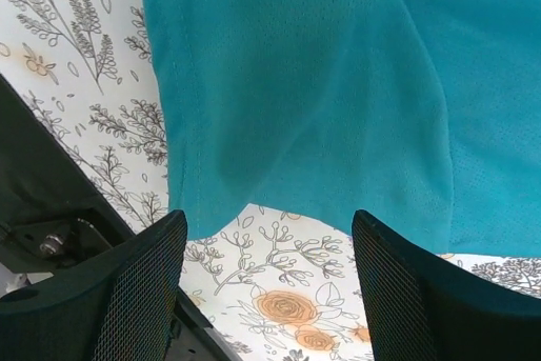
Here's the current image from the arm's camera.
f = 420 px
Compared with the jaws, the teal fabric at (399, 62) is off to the right.
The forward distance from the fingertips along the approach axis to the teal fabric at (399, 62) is 0.032 m.
